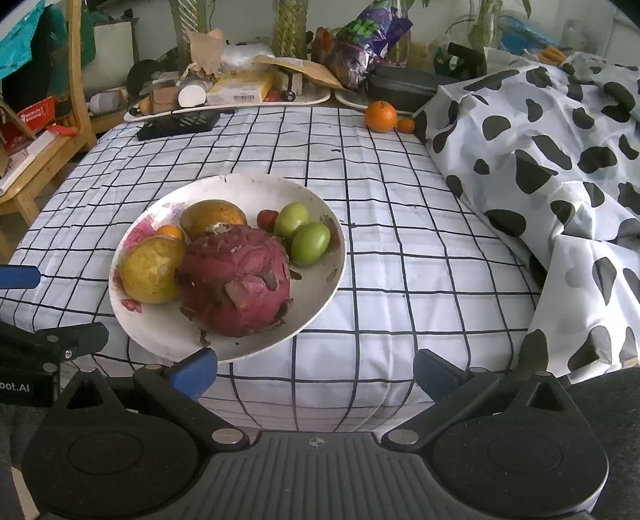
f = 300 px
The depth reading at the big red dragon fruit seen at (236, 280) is 16.5 cm.
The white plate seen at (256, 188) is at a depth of 29.4 cm.
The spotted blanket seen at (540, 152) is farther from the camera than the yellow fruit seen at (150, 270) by 9.6 cm.
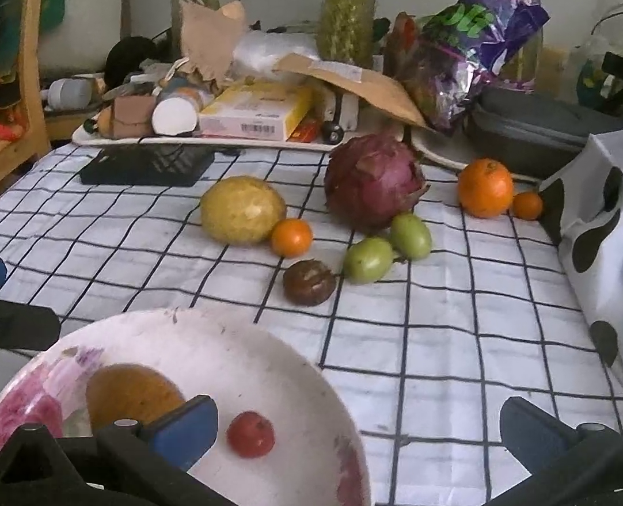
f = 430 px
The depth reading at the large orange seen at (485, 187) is 34.1 cm.
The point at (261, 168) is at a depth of 43.3 cm.
